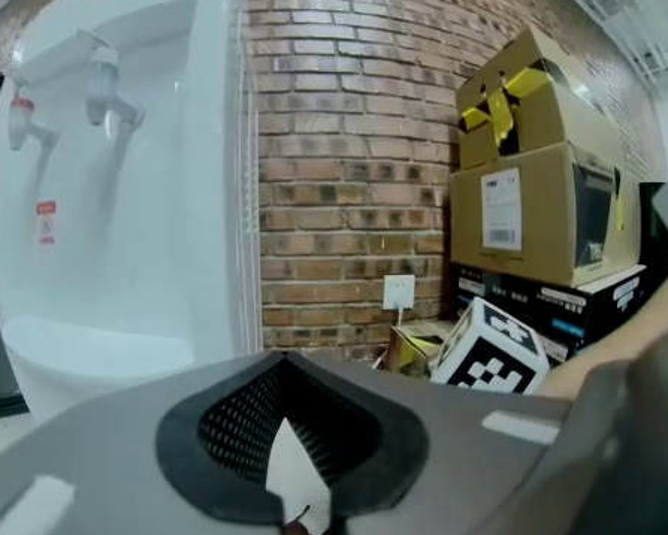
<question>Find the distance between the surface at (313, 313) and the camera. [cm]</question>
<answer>about 58.8cm</answer>
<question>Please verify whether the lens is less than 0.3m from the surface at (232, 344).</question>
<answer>yes</answer>
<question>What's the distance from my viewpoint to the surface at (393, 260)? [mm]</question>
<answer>about 605mm</answer>
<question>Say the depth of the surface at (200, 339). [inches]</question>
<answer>about 5.4in</answer>
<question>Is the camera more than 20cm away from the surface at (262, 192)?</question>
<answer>yes</answer>
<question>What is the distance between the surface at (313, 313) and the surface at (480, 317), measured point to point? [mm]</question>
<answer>about 462mm</answer>
